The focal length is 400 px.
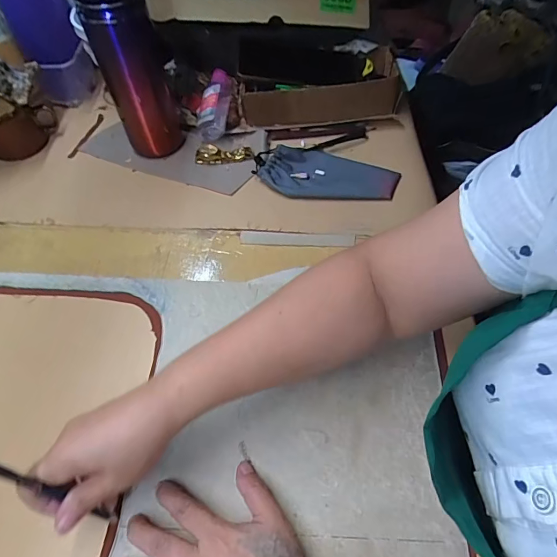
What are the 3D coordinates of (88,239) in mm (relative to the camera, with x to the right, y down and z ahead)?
(-222, -44, 482)

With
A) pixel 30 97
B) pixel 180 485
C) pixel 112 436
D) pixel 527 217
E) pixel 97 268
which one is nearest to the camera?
pixel 527 217

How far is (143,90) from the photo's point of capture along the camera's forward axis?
50.9 cm

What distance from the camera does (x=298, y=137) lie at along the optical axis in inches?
23.14

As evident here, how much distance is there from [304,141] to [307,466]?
43.5 centimetres

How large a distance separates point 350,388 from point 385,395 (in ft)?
0.109

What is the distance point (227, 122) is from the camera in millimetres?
583

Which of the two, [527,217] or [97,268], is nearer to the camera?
[527,217]

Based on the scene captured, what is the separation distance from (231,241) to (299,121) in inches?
9.38

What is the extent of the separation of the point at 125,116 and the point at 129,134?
0.092ft

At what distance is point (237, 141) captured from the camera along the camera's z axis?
0.581 meters

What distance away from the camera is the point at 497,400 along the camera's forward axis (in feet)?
0.706

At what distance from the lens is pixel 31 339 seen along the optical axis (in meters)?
0.428

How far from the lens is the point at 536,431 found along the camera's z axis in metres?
0.194

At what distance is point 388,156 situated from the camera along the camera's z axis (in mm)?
563

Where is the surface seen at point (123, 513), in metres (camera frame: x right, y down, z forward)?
(-0.125, 0.192, 0.319)

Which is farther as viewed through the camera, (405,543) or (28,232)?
(28,232)

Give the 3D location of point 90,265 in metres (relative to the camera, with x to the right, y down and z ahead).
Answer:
(-0.213, -0.013, 0.466)

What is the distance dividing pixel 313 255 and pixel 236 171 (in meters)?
0.175

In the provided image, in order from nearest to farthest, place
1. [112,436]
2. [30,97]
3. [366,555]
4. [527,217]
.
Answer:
[527,217] < [112,436] < [366,555] < [30,97]

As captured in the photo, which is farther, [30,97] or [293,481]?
[30,97]

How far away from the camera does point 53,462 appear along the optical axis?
0.257m

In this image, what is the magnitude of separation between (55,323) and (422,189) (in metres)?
0.476
